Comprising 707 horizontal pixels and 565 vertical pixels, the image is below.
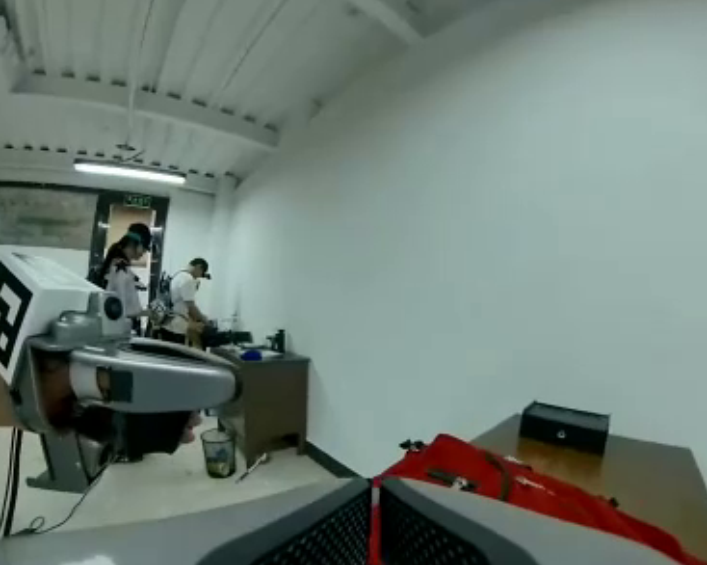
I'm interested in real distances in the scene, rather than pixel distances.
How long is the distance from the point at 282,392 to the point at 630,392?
5.811 ft

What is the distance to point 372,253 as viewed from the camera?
59.57 inches

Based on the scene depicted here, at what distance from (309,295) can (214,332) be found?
3.568 ft

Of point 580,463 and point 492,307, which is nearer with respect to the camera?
point 580,463

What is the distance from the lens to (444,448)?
36.1 cm

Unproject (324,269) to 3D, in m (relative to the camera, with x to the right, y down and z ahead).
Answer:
(-0.180, -0.086, 1.838)

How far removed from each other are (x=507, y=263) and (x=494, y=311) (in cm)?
18.0

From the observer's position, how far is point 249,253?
2884 millimetres

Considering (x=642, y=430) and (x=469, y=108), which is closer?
(x=642, y=430)

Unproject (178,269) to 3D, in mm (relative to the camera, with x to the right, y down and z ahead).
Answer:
(-2258, -239, 3559)

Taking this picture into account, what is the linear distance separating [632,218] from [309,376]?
1.848 metres

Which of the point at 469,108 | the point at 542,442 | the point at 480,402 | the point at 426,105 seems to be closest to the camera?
the point at 542,442

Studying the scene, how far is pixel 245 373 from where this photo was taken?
1.623 meters

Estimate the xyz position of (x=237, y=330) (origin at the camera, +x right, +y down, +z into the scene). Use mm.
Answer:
(-1219, 475, 2949)

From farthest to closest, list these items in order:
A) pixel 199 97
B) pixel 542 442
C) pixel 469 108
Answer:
1. pixel 199 97
2. pixel 469 108
3. pixel 542 442

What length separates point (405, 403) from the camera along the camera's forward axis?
4.048ft

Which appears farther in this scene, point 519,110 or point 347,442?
point 347,442

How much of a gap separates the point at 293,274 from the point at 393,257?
3.176 feet

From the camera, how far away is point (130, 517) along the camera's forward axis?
95.6 centimetres

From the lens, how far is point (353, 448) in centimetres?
146.6

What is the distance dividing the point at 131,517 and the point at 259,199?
2.688m

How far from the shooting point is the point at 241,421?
164.6 centimetres

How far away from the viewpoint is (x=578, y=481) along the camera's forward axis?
0.399 meters
